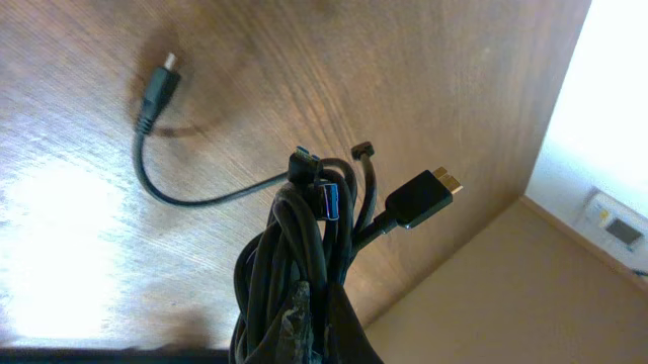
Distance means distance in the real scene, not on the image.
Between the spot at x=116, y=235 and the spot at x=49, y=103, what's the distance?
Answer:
roughly 11.9 centimeters
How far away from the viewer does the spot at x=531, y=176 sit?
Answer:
roughly 86.6 centimeters
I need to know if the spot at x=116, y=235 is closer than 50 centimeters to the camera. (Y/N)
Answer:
Y
